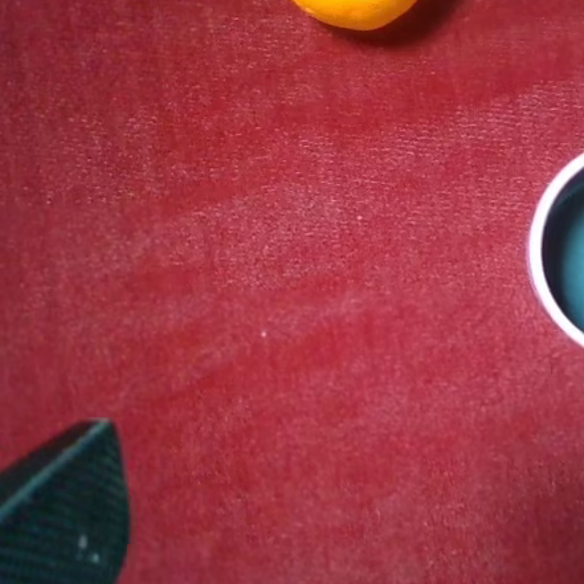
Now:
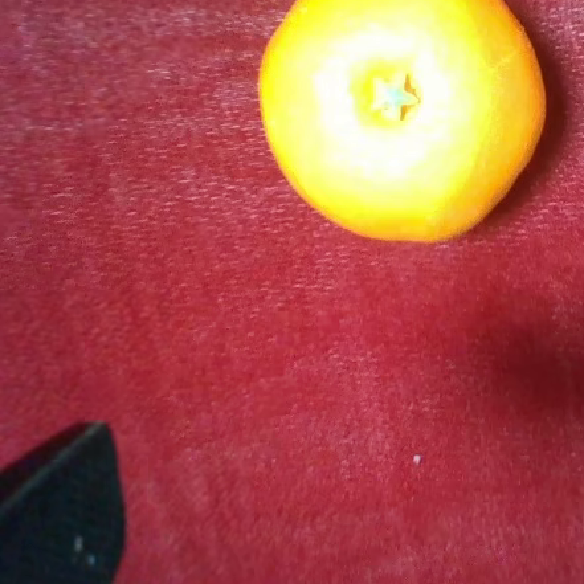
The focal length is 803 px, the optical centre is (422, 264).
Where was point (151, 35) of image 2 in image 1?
out of view
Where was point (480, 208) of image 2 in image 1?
out of view
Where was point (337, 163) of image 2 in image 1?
out of view
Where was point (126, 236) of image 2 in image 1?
[157, 52]
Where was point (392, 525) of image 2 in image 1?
[337, 273]
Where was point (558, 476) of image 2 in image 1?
[461, 233]
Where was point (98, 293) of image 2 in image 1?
[133, 92]
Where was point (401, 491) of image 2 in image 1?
[345, 247]
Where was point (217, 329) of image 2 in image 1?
[216, 120]
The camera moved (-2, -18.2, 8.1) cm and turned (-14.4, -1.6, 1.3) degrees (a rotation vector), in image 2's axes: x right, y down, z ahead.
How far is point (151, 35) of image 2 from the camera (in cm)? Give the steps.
Same point in image 1: out of view, so can't triangulate
Estimated depth ~ 25.6 cm
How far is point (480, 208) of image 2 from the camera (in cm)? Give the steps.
Same point in image 1: out of view, so can't triangulate
Estimated depth ~ 21.6 cm
